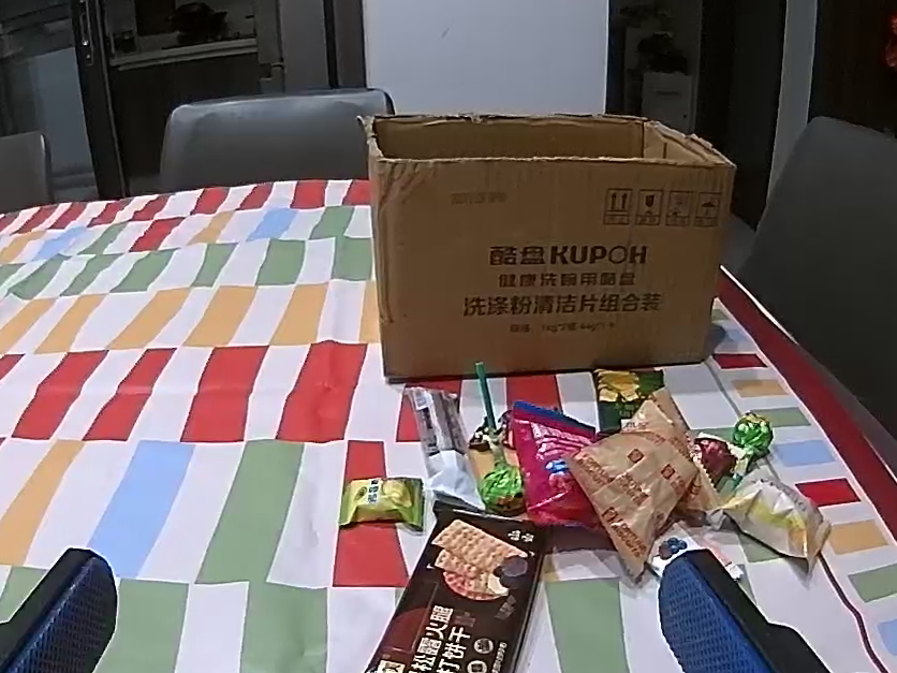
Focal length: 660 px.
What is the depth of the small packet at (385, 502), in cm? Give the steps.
Physical span ≈ 4.3 cm
Endpoints: (342, 501), (424, 503)
Span in the image = √((424 − 342)² + (503 − 501)²) = 82 px
Distance from the camera = focal length × physical span ÷ span in the image = 660 × 4.3 ÷ 82 = 34.6 cm
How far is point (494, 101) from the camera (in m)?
1.504
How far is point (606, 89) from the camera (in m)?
1.472
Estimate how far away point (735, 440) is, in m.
0.355
